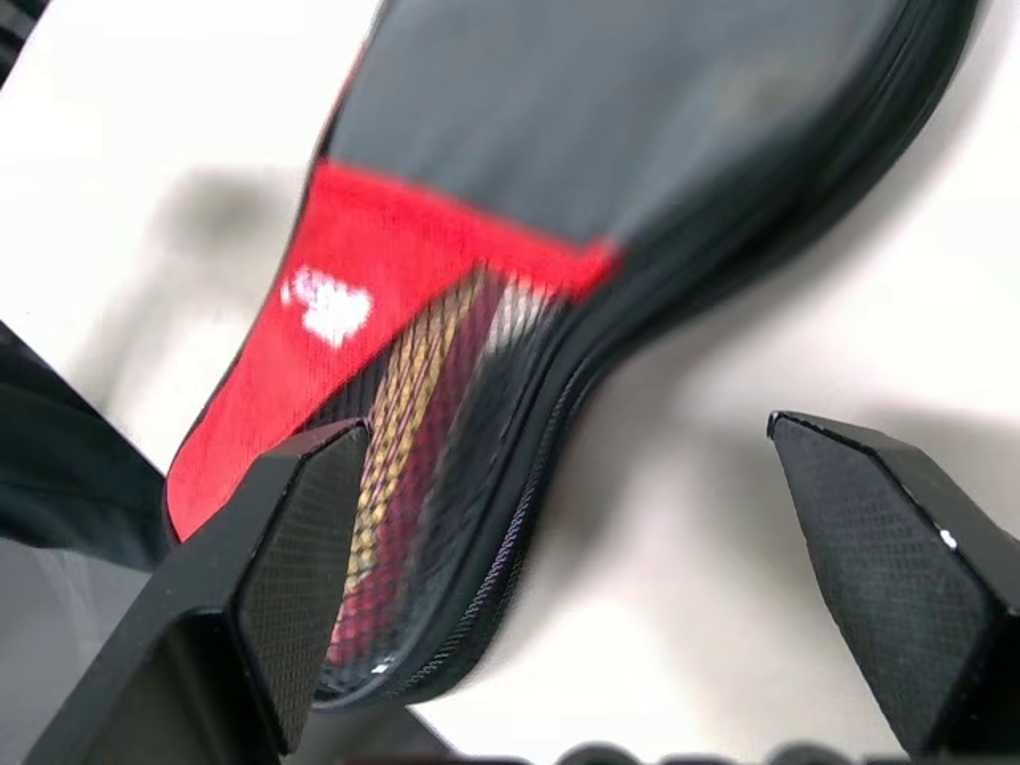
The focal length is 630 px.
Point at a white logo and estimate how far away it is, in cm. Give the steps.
Location: (338, 309)
Opposite edges: (306, 329), (337, 283)
Apparent span = sqrt((337 - 306)^2 + (329 - 283)^2) = 55 px
Actual span ≈ 1.5 cm
Distance = focal length * actual span / apparent span = 630 * 1.5 / 55 = 17.2 cm
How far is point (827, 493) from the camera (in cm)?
8.8
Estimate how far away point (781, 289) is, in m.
0.138
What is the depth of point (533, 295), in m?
0.141
